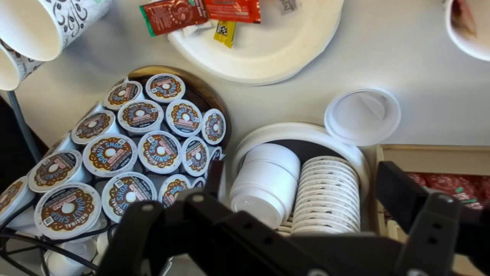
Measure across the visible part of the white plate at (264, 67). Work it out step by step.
True size ≈ 18.4 cm
Edges: (198, 67), (341, 14)
Apparent size = sqrt((341 - 198)^2 + (67 - 14)^2) = 153 px
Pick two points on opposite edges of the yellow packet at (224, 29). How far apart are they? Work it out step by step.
True size ≈ 2.7 cm
Edges: (222, 43), (226, 21)
Apparent size = sqrt((226 - 222)^2 + (43 - 21)^2) = 22 px
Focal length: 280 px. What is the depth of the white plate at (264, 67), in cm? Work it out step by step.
Depth = focal length * true size / apparent size = 280 * 18.4 / 153 = 33.7 cm
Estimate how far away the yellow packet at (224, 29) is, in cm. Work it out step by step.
Depth = focal length * true size / apparent size = 280 * 2.7 / 22 = 34.4 cm
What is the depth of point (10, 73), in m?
0.338
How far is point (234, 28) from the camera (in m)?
0.349
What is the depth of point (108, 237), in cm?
27.9
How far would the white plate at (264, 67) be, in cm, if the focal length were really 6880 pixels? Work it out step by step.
Depth = focal length * true size / apparent size = 6880 * 18.4 / 153 = 827.4 cm
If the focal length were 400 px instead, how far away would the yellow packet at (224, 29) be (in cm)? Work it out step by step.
Depth = focal length * true size / apparent size = 400 * 2.7 / 22 = 49.1 cm
